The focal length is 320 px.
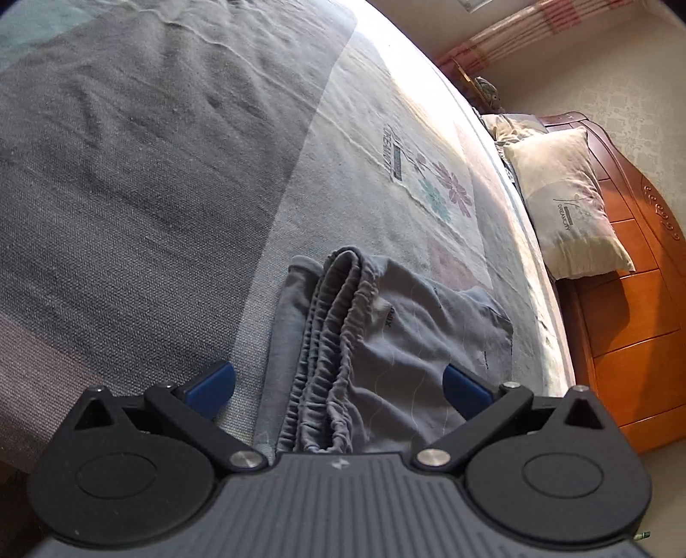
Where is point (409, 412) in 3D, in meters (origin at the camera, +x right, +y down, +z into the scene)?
(0.044, 0.078, 0.191)

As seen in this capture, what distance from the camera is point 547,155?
97.7 cm

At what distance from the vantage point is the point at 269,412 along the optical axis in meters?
0.144

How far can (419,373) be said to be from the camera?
0.667 feet

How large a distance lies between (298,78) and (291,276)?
0.227 meters

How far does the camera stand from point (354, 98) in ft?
1.131

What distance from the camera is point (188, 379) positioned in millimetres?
130

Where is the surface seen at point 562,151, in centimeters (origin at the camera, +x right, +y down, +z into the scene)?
(86.5, -54.2, 94.3)

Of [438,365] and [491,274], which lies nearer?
[438,365]

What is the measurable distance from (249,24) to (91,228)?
0.300 meters

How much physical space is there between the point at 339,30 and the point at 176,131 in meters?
0.480

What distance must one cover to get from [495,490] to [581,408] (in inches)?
1.97

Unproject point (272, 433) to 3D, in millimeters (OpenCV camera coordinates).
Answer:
(-32, 68, 139)

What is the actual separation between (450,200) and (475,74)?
2.210 metres

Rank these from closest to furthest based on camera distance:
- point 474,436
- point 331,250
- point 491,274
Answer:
point 474,436, point 331,250, point 491,274

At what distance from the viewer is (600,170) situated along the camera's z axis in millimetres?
1068

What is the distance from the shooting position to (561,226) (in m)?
0.897

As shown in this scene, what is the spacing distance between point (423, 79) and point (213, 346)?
89.3cm

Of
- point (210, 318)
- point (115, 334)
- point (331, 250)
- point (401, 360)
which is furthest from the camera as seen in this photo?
point (331, 250)

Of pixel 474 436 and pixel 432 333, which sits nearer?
pixel 474 436

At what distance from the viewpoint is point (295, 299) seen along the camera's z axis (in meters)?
0.172

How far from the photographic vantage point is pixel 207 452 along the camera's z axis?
0.207 ft

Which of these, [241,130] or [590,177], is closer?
[241,130]
